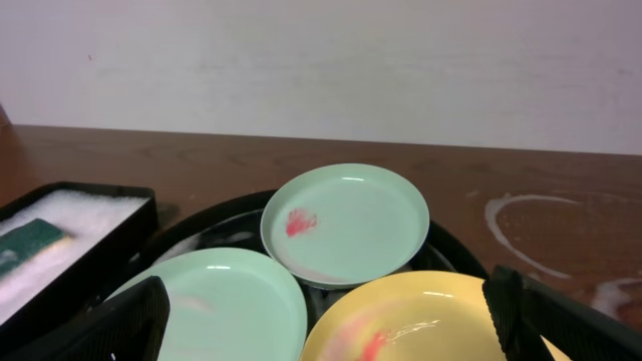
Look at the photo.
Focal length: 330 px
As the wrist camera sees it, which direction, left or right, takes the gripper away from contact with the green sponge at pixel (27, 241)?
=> Right
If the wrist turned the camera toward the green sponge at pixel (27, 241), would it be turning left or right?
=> Left
